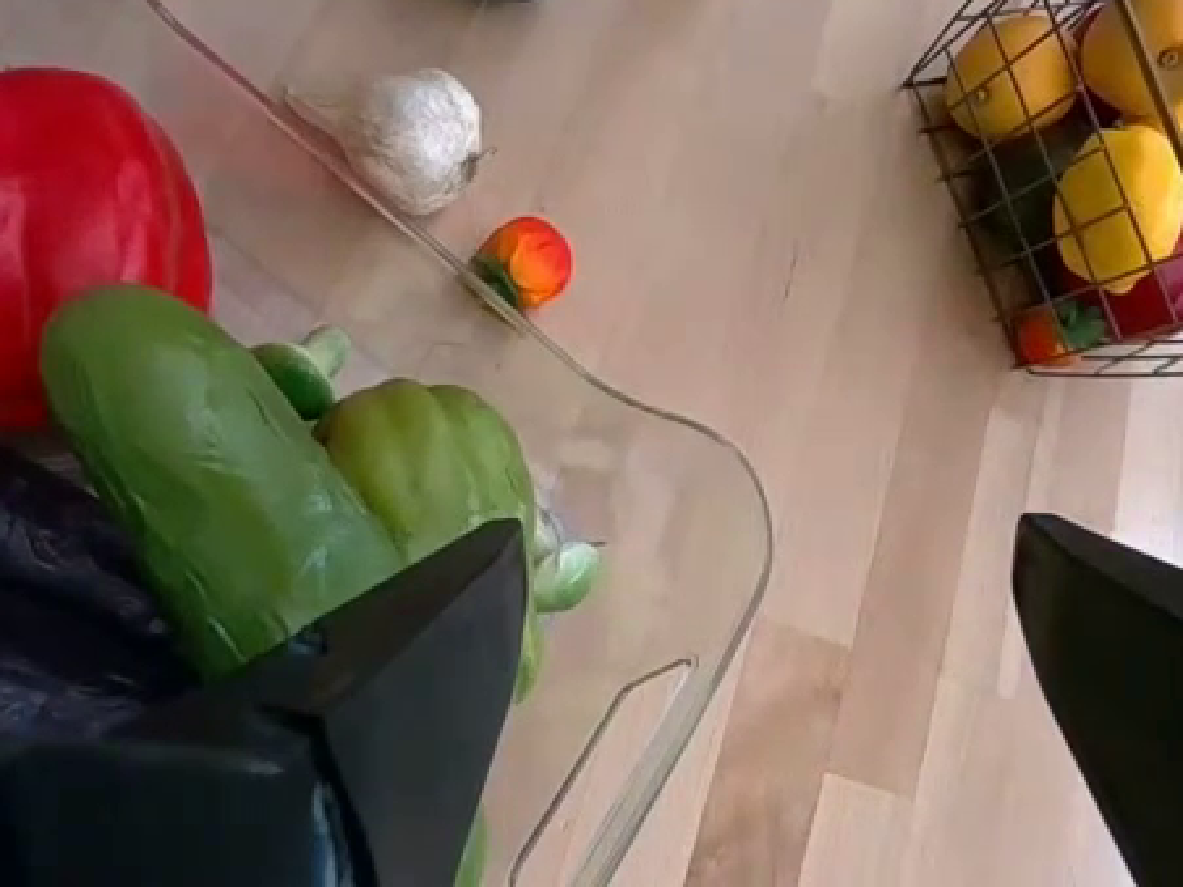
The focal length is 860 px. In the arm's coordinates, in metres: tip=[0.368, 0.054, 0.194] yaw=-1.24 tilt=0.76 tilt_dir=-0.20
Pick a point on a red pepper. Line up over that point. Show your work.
Red pepper: pixel (19, 194)
Where the gripper would land: (448, 618)
Error right in the image ≈ -0.119 m
Error up in the image ≈ 0.087 m
Image right, in the arm's axes = (cos(yaw), sin(yaw)) = (cos(-1.24), sin(-1.24)) = (0.325, -0.946)
Image up, in the arm's axes = (-sin(yaw), cos(yaw)) = (0.946, 0.325)
Move = error right * image right + error up * image up = -0.119 * (0.325, -0.946) + 0.087 * (0.946, 0.325) = (0.044, 0.141) m
Goal = tip + move = (0.368, 0.054) + (0.044, 0.141) = (0.412, 0.195) m
Length of the move = sqrt(0.044^2 + 0.141^2) = 0.148 m
Lined up to begin with (within 0.02 m)? 0.148 >= 0.02, so no
